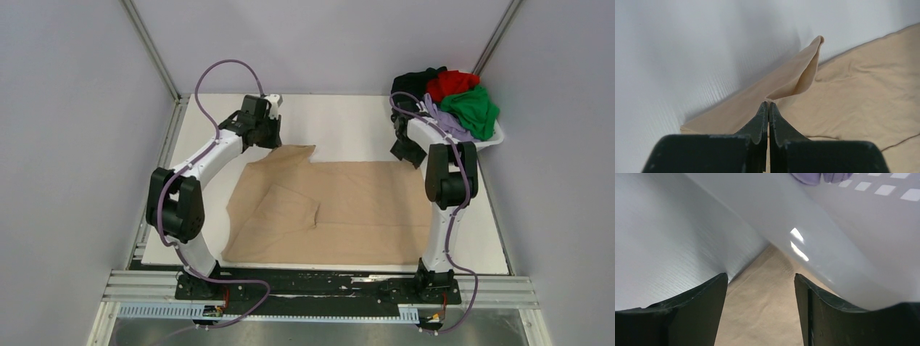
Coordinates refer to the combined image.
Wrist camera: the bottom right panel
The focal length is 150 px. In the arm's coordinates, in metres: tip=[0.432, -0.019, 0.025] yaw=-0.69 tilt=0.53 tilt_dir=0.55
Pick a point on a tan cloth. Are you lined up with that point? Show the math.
Tan cloth: at (766, 306)
Going straight down, the gripper lands at: (758, 273)
Error right in the image: about 0.007 m
Error up in the image: about -0.043 m
Image right, in the arm's axes = (cos(yaw), sin(yaw)) = (cos(-0.69), sin(-0.69)) = (0.771, -0.637)
Image up, in the arm's axes = (-sin(yaw), cos(yaw)) = (0.637, 0.771)
Move = error right * image right + error up * image up = 0.007 * (0.771, -0.637) + (-0.043) * (0.637, 0.771) = (-0.022, -0.038) m
New position = tip + move = (0.432, -0.019) + (-0.022, -0.038) = (0.410, -0.057) m
Distance to move = sqrt((-0.022)^2 + (-0.038)^2) = 0.044 m
Lined up (within 0.02 m)? 0.044 >= 0.02, so no
